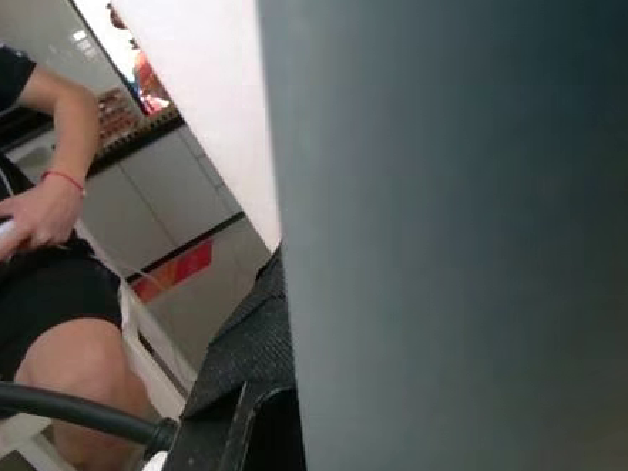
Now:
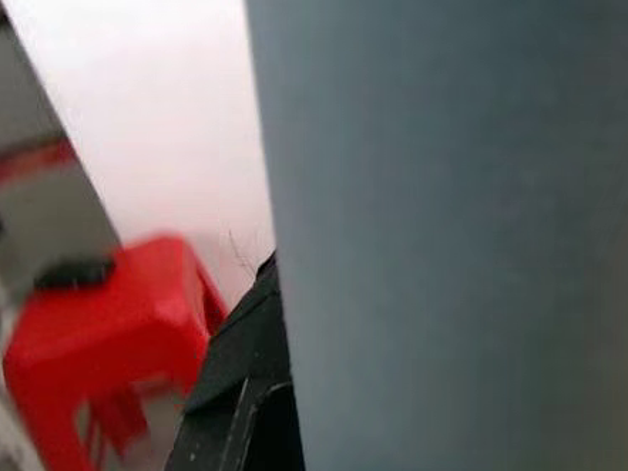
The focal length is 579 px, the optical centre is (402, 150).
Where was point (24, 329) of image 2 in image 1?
hidden
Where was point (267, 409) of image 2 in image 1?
on the gripper
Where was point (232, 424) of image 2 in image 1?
on the gripper
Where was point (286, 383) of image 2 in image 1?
on the gripper
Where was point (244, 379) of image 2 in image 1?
on the gripper
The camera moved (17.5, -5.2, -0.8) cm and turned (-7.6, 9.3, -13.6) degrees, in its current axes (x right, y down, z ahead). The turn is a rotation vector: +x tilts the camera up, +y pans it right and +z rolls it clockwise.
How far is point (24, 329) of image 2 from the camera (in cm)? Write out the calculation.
In image 1: hidden, so can't triangulate
Estimated depth ≈ 82.5 cm
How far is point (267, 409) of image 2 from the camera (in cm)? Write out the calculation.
In image 1: it moves with the camera, so can't triangulate
Estimated depth ≈ 6.3 cm
